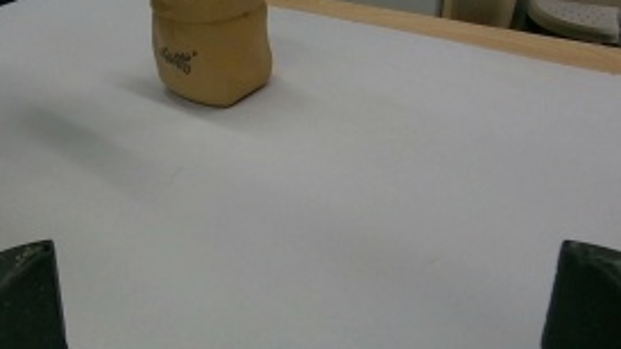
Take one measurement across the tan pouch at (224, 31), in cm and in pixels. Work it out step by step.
Physical size ≈ 7.4 cm
Edge pixels: (152, 37), (265, 28)
Apparent size = sqrt((265 - 152)^2 + (37 - 28)^2) = 113 px
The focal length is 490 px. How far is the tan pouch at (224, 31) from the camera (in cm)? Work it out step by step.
Depth = focal length * physical size / apparent size = 490 * 7.4 / 113 = 32.1 cm
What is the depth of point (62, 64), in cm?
42.0
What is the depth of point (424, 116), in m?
0.302
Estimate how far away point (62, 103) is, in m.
0.365
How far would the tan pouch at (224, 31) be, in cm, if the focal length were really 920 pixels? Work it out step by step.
Depth = focal length * physical size / apparent size = 920 * 7.4 / 113 = 60.2 cm
